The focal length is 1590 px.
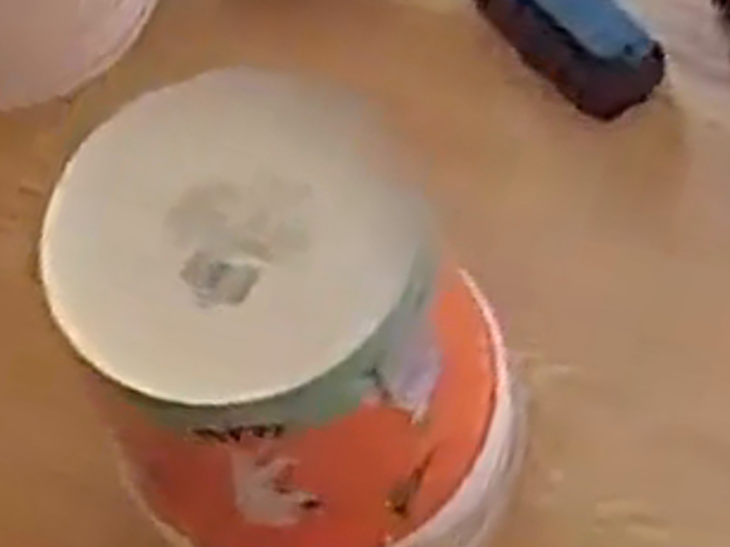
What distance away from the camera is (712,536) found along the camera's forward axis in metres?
0.68

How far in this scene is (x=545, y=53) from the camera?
78.4 centimetres

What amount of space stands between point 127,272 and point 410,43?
0.904 feet

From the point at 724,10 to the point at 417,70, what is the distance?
0.525ft

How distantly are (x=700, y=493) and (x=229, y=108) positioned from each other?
0.27m

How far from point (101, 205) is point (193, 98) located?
0.214 ft

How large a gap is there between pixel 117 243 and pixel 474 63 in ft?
0.91

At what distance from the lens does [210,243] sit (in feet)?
1.83

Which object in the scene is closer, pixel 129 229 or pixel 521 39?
pixel 129 229

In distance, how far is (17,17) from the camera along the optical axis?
0.84 meters

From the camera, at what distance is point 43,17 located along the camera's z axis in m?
0.84

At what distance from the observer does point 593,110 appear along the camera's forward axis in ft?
2.53

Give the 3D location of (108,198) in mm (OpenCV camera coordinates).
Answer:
(-86, -25, 557)

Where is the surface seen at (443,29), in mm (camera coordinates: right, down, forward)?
(38, -117, 783)

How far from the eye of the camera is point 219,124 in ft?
1.94

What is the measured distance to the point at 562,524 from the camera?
27.06 inches

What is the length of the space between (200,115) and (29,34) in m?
0.28

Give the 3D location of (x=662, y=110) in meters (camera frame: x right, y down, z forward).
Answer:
(0.144, -0.079, 0.771)

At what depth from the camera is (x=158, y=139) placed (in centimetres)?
57.9
